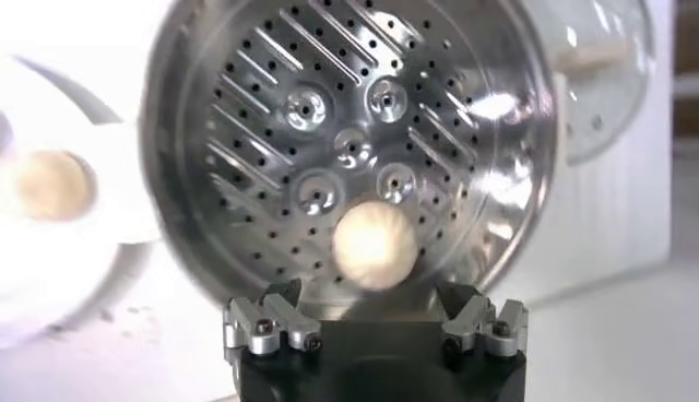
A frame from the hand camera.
true distance the spot at pixel (157, 257) to the spot at pixel (79, 369) - 0.17m.
depth order the spot at pixel (277, 321) vs the spot at pixel (616, 220) - farther - The spot at pixel (616, 220).
the spot at pixel (83, 293) to the spot at pixel (401, 368) depth separation - 0.29m.
